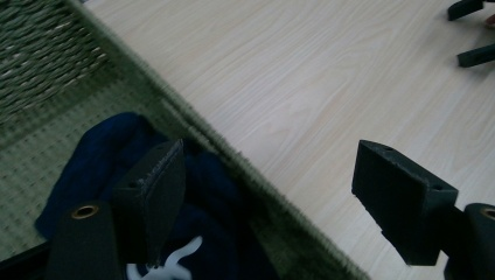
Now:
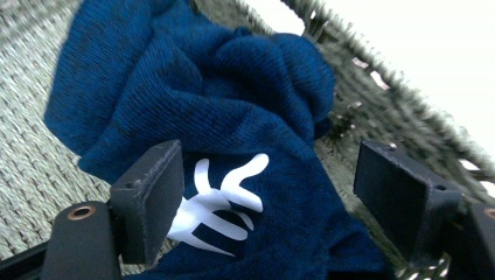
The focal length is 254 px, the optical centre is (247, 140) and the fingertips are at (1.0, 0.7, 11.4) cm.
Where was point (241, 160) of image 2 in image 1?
[181, 243]
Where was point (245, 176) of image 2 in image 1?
[182, 256]
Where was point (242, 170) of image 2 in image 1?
[182, 250]
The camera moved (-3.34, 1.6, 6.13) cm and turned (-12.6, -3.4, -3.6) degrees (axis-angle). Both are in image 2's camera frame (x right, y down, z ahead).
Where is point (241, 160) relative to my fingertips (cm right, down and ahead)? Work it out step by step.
Same point in image 1: (181, 243)
Lens distortion: small
Corrected for the turn = (181, 243) rotated by (12.6, 3.4, 3.6) degrees = (196, 178)
Disparity in x = 196 - 241 = -45 px
Pixels from centre = 196 - 247 = -51 px
Depth = (focal length · move right - pixels from centre · move ahead) / disparity = (254 · (-3.34) - (-51) · 6.13) / (-45) = (-848.36 - (-312.63)) / (-45) = -535.73 / (-45) = 11.9 cm
Right of the camera = (x - centre x) · depth / focal length = (241 - 247) · 11.9 / 254 = -0.3 cm
Down from the camera = (y - centre y) · depth / focal length = (160 - 140) · 11.9 / 254 = 0.9 cm
Offset = (right, down, depth) - fingertips = (-0.3, 0.9, 11.9) - (1.0, 0.7, 11.4) = (-1.3, 0.2, 0.5) cm
Would the fingertips close on that exact spot? yes
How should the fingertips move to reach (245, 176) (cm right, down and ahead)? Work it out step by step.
Same point in image 1: (182, 256)
Lens distortion: small
Corrected for the turn = (182, 256) rotated by (12.6, 3.4, 3.6) degrees = (197, 189)
Disparity in x = 197 - 245 = -48 px
Pixels from centre = 197 - 247 = -50 px
Depth = (focal length · move right - pixels from centre · move ahead) / disparity = (254 · (-3.34) - (-50) · 6.13) / (-48) = (-848.36 - (-306.5)) / (-48) = -541.86 / (-48) = 11.3 cm
Right of the camera = (x - centre x) · depth / focal length = (245 - 247) · 11.3 / 254 = -0.1 cm
Down from the camera = (y - centre y) · depth / focal length = (176 - 140) · 11.3 / 254 = 1.6 cm
Offset = (right, down, depth) - fingertips = (-0.1, 1.6, 11.3) - (1.0, 0.7, 11.4) = (-1.1, 0.9, -0.1) cm
Would the fingertips close on that exact spot? yes
